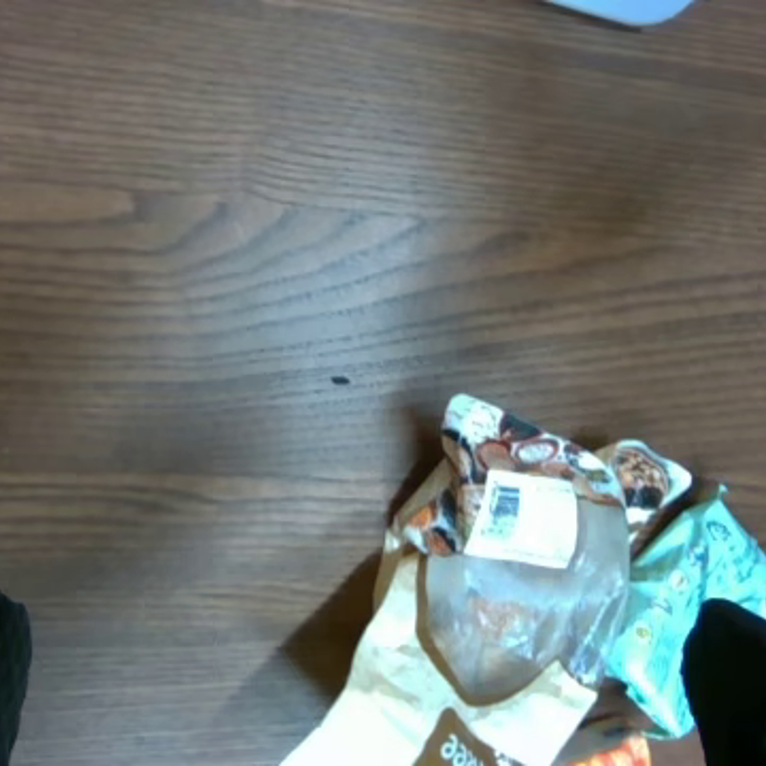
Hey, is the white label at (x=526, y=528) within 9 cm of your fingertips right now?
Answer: no
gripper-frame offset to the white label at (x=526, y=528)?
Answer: right: 7.4 cm / down: 11.0 cm / forward: 16.4 cm
